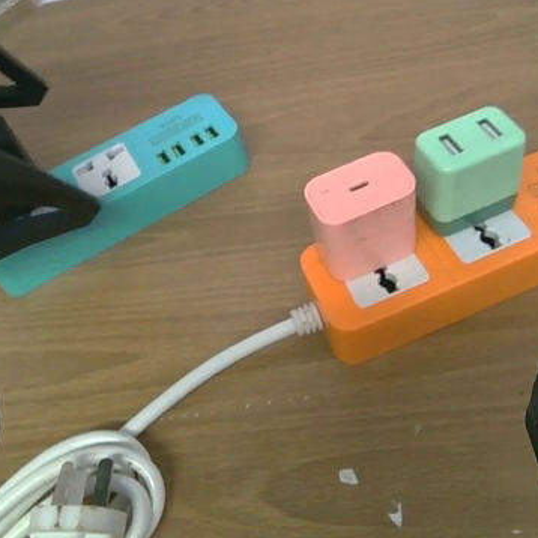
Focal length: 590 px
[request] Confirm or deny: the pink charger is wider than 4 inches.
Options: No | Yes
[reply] No
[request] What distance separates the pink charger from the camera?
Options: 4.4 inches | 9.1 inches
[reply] 9.1 inches
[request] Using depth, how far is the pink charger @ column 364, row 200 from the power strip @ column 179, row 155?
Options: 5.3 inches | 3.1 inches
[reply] 5.3 inches
